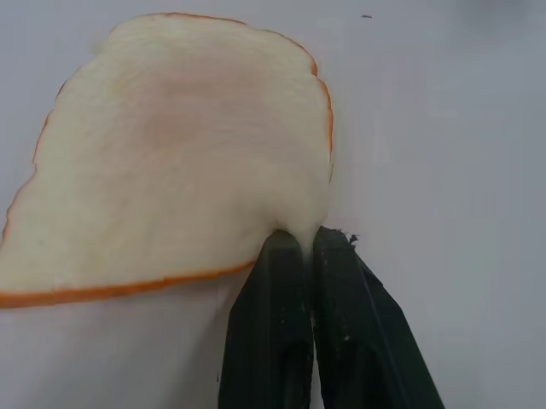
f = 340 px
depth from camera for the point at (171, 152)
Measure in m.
About 0.11 m
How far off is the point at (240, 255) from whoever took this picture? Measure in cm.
About 9 cm
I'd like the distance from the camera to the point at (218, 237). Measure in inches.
About 4 in
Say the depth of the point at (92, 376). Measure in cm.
About 9 cm
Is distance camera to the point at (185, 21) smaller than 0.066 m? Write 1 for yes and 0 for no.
0
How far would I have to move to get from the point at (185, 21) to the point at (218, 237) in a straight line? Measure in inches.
About 4 in
